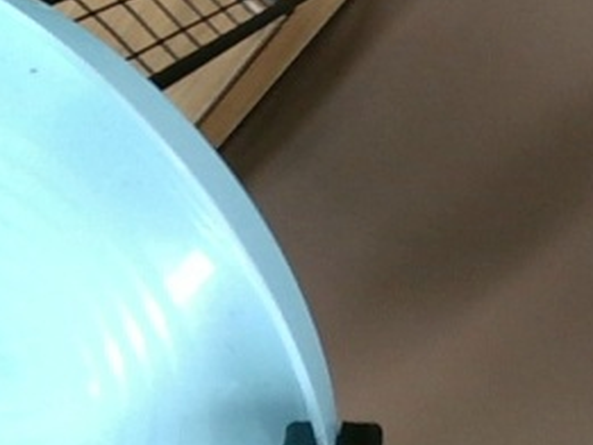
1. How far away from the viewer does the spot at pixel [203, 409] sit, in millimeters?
Approximately 177 millimeters.
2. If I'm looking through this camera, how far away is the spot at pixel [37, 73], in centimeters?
Maybe 14.9 centimeters.
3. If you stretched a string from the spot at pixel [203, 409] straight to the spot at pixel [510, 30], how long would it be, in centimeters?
28.6 centimeters
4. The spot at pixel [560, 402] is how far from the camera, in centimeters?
It's about 48.3 centimeters away.
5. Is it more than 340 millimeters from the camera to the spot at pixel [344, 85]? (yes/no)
yes
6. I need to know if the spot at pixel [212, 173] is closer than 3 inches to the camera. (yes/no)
no
